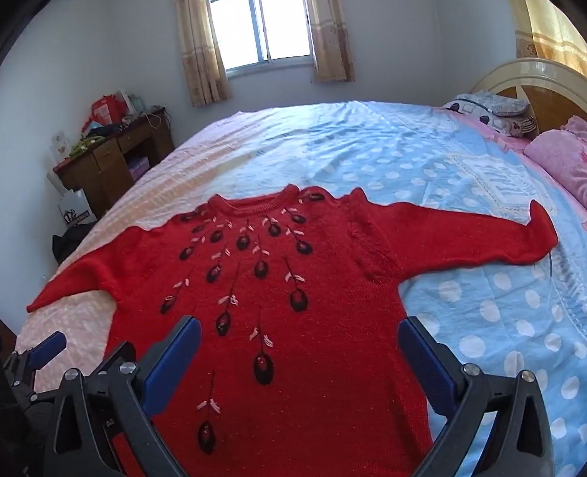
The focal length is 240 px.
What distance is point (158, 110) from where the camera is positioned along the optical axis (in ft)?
5.98

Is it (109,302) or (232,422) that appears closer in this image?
(232,422)

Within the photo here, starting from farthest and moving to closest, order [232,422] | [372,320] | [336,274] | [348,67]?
[348,67] > [336,274] > [372,320] > [232,422]

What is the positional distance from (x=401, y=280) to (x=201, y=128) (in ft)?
7.92

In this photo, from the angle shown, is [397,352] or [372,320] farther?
[372,320]

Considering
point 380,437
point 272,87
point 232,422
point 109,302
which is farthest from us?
point 272,87

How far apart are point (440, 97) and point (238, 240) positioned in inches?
93.78

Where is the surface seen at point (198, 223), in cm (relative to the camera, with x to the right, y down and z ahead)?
(-17.3, -2.8, 40.5)

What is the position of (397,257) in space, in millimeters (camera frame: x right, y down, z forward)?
(119, 21, 252)

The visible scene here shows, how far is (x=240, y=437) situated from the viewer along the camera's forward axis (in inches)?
5.55

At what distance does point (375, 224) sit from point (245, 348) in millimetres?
221

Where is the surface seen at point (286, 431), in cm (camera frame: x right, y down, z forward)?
(-0.7, 15.3, 14.2)

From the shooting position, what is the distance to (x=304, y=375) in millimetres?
176

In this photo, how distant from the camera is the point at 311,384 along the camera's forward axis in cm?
16.9

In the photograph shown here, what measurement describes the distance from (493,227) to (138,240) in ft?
1.97

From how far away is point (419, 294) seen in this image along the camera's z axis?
0.22 metres

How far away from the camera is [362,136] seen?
2.233 feet

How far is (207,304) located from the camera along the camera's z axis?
25.6cm

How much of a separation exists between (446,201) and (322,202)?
213 millimetres

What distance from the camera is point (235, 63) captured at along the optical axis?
5.713 feet

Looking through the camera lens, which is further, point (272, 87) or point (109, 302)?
point (272, 87)

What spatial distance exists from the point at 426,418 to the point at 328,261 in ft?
0.65

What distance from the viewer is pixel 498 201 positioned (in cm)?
30.1
